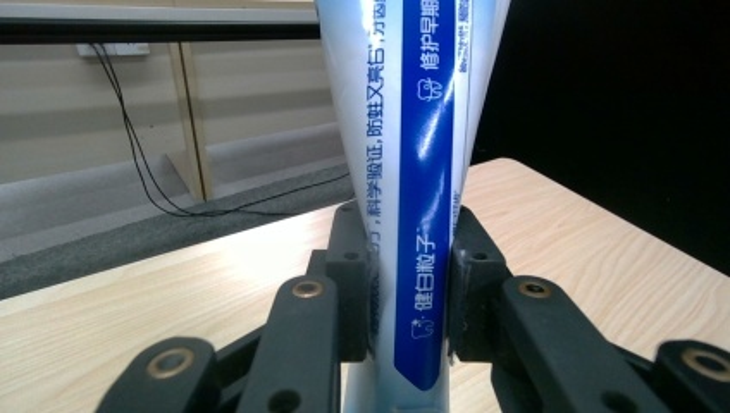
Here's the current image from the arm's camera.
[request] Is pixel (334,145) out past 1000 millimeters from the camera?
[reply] Yes.
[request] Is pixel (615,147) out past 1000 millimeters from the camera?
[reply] No.
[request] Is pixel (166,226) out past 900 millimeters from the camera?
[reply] Yes.
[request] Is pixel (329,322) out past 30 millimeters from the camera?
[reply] Yes.
